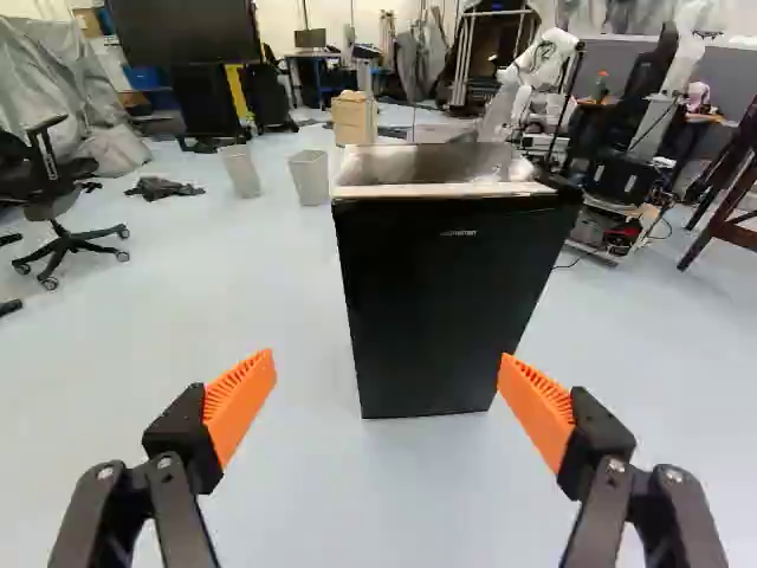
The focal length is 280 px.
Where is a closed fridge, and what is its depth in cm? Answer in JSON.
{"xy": [448, 271], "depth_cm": 59.7}
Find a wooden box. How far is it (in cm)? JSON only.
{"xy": [351, 117], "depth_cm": 324.4}
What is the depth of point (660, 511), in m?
0.09
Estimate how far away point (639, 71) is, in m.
1.86
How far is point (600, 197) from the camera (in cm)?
155.7
